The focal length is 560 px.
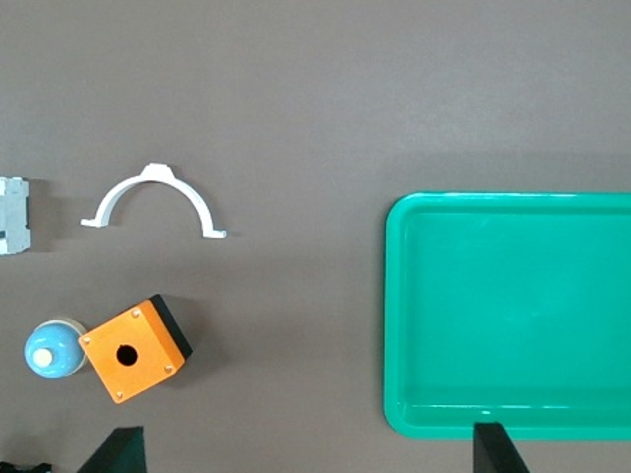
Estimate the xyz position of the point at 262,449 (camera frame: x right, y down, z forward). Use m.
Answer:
(-0.059, 0.239, 0.632)

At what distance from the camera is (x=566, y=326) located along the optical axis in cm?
59.2

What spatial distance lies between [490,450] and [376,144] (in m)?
0.481

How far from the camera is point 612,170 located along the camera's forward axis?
57.2 cm

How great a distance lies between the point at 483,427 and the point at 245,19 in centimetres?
53.3

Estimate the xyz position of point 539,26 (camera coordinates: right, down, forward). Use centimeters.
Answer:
(23.3, -21.8, 56.2)

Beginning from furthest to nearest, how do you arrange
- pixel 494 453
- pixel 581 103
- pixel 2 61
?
pixel 2 61 > pixel 581 103 > pixel 494 453

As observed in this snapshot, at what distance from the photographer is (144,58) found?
0.594 metres

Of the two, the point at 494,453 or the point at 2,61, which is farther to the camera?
the point at 2,61

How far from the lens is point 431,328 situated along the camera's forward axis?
1.980 feet

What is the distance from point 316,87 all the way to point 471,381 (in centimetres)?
36.0

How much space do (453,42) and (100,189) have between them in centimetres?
40.6

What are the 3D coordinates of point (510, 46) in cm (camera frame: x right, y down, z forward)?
(20.3, -19.7, 56.6)

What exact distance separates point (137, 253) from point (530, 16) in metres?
0.486

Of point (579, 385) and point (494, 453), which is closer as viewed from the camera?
point (494, 453)

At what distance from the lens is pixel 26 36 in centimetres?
60.0

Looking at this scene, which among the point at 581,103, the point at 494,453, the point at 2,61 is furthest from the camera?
the point at 2,61

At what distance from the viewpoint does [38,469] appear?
641mm

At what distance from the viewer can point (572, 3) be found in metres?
0.557

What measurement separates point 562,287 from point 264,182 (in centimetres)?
34.1

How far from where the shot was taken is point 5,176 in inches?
24.36

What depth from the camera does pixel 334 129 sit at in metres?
0.588
